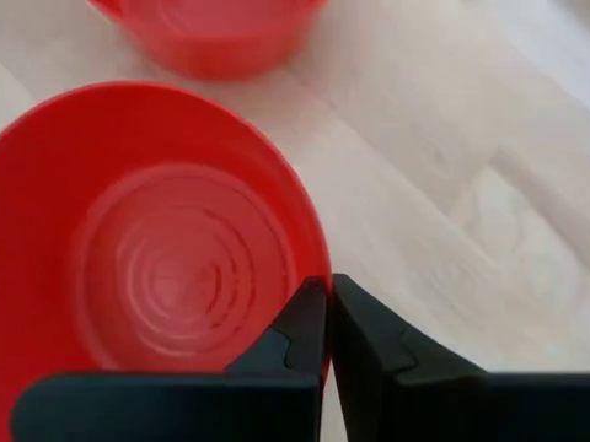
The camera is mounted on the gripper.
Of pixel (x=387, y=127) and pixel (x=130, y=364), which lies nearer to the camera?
pixel (x=130, y=364)
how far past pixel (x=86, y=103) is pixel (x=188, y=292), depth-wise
~2.8cm
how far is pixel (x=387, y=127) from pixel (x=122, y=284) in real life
~13.9cm
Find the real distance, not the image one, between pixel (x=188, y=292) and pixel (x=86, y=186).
~5.2cm
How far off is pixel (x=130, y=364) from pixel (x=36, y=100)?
~13.0cm
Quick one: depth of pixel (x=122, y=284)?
~14.5cm
